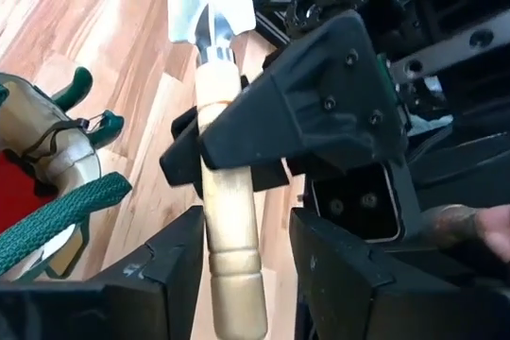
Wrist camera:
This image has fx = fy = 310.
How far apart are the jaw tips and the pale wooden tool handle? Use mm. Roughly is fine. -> ~23 millimeters
